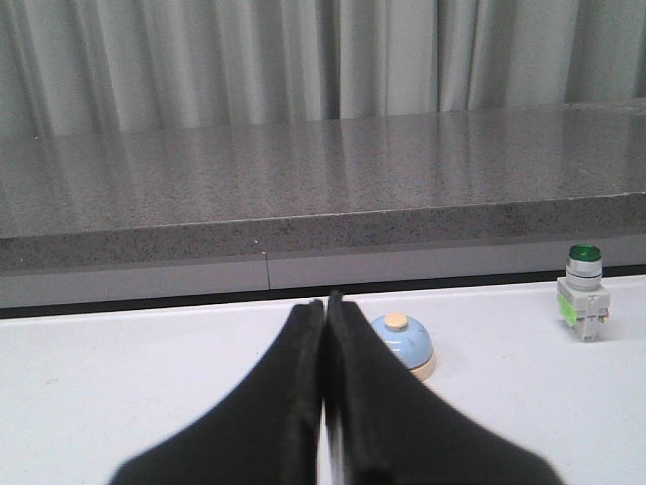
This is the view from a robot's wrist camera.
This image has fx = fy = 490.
the bell at (403, 345) depth from viewpoint (centimeters) ... 40.3
pixel (49, 108) depth from viewpoint (centimeters) ... 110.8
pixel (417, 187) depth from viewpoint (centimeters) ... 58.5
pixel (244, 418) depth from viewpoint (centimeters) ... 7.0
pixel (57, 435) depth from viewpoint (centimeters) ... 37.9
pixel (509, 23) depth from viewpoint (centimeters) ... 110.5
